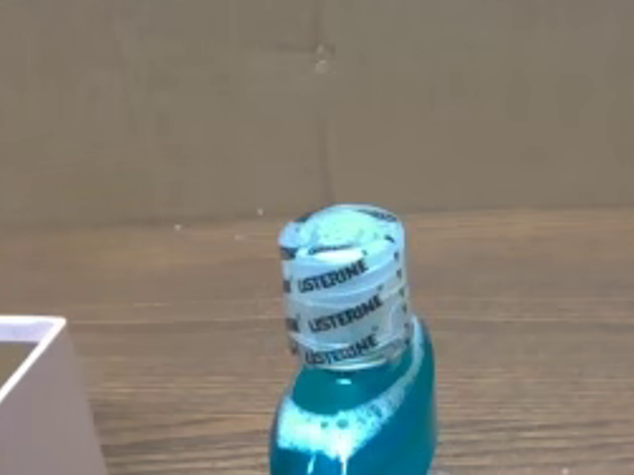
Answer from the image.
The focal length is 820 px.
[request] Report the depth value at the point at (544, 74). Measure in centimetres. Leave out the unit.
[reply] 56
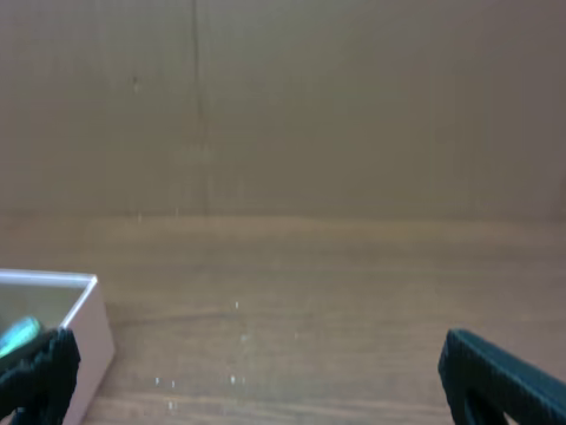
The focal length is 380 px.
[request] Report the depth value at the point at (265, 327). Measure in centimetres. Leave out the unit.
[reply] 44
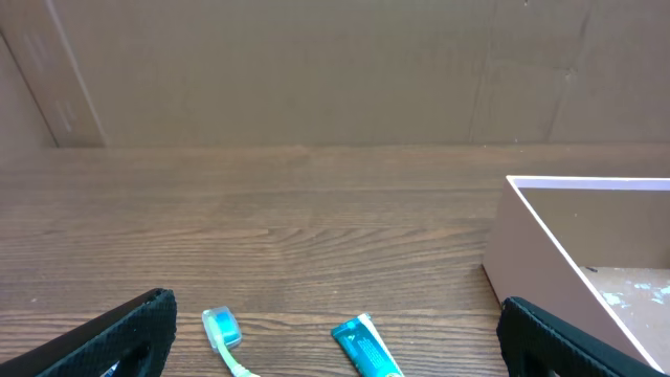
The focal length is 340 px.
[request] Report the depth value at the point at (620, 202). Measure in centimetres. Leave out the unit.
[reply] 30
